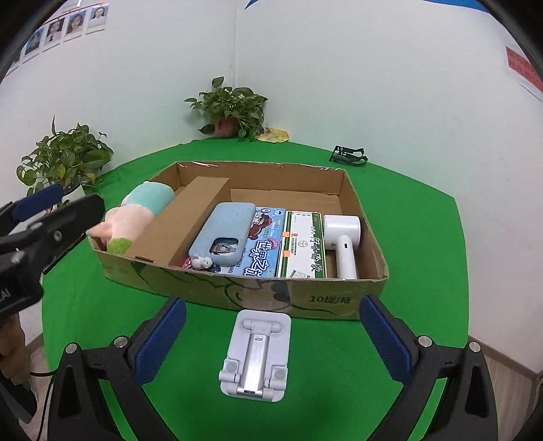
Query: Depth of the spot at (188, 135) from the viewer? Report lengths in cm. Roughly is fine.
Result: 115 cm.
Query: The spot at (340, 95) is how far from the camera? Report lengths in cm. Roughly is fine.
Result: 80 cm.
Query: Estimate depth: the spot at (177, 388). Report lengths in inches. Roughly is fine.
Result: 7 in.
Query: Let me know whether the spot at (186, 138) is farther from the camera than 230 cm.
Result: No.
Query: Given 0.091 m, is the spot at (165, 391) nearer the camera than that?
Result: No.
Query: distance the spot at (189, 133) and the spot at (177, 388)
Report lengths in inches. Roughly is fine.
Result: 53 in.
